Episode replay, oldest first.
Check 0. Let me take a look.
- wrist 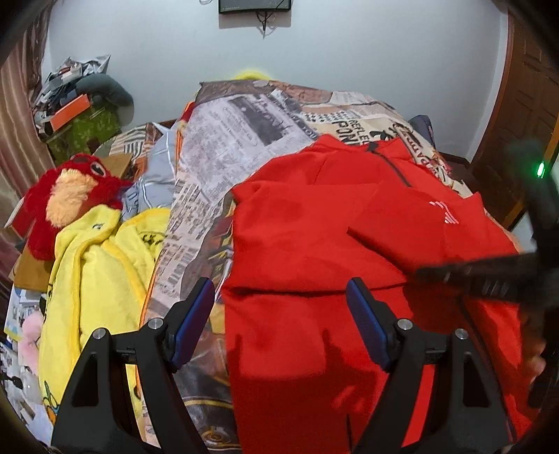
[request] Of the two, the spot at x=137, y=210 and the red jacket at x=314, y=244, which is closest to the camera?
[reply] the red jacket at x=314, y=244
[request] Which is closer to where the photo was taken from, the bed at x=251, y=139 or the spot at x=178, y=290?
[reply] the spot at x=178, y=290
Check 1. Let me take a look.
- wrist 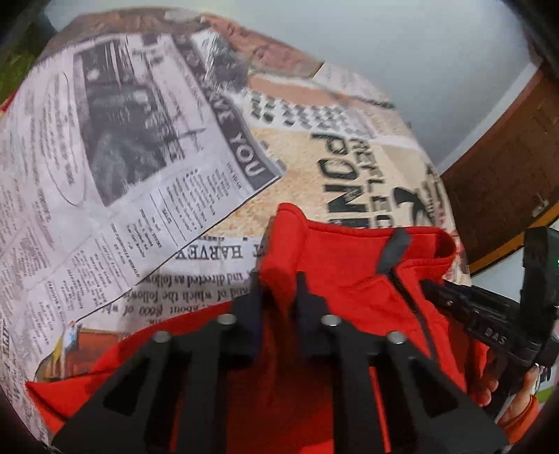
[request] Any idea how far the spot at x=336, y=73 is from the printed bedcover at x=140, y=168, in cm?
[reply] ~31cm
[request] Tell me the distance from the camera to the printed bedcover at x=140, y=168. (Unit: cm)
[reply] ~12cm
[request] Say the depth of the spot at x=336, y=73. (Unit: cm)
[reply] ~27cm
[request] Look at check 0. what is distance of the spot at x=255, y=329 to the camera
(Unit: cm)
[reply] ~19cm
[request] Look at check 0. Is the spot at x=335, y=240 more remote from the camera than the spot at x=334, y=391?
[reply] yes
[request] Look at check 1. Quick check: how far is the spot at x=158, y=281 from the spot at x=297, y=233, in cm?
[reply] ~9cm
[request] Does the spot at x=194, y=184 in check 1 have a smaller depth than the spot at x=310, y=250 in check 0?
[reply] yes
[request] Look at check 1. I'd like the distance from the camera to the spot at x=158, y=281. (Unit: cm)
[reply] ~11cm
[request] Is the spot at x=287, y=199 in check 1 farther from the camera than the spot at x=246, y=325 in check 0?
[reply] no
